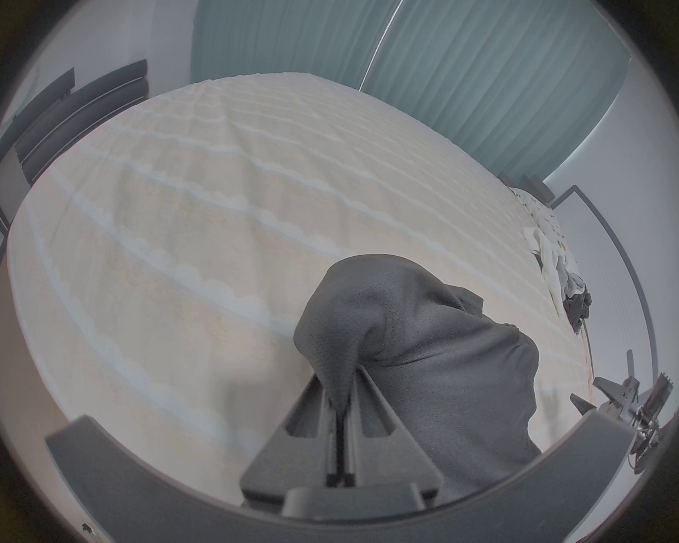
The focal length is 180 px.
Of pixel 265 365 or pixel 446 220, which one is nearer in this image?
pixel 265 365

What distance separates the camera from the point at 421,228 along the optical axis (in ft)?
0.743

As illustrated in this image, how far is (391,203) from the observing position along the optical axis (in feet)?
0.754

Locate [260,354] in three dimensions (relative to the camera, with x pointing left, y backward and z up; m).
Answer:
(0.048, -0.103, -0.051)

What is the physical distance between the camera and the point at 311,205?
17.9 centimetres

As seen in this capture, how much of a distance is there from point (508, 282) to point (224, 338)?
41.6 cm

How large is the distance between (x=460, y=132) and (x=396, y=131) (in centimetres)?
111.3

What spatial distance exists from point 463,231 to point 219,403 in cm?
37.2

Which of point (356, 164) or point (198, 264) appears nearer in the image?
point (198, 264)

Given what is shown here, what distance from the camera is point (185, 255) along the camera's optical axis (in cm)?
11.4

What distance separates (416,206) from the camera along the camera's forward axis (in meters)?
0.250

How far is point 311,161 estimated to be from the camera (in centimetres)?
21.8

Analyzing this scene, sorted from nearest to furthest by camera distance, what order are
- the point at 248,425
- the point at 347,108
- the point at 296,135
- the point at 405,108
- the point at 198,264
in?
the point at 248,425
the point at 198,264
the point at 296,135
the point at 347,108
the point at 405,108

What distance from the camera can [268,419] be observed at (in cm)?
8.5

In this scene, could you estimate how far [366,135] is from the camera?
1.115 ft

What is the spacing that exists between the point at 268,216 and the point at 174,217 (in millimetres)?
86

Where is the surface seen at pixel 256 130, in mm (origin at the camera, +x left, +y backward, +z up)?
(123, -221, 213)

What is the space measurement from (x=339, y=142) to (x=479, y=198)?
432 millimetres

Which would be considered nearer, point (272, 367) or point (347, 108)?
point (272, 367)

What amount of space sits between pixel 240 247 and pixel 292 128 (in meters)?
0.249

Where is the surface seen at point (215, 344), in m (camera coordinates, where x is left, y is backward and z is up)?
(0.076, -0.096, -0.045)

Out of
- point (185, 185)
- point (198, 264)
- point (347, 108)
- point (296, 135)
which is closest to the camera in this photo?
point (198, 264)

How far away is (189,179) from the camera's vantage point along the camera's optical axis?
0.144 metres
